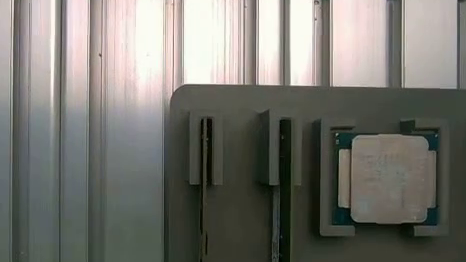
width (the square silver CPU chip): 0.040 meters
